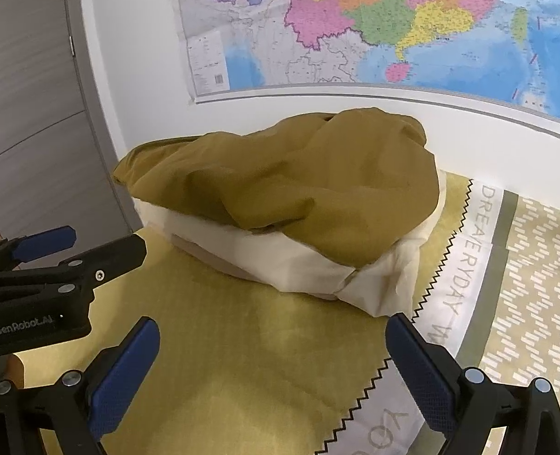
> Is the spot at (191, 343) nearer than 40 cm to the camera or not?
Yes.
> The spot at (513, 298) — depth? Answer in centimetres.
20 cm.
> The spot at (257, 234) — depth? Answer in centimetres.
22 cm.
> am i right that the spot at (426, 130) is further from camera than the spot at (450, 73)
Yes.
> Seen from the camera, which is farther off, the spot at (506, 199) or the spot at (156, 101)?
The spot at (156, 101).
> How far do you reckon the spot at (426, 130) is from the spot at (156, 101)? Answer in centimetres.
75 cm.
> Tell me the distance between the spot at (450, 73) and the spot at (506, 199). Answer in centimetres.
17 cm.
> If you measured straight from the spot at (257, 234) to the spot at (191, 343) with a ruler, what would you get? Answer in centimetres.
11 cm.
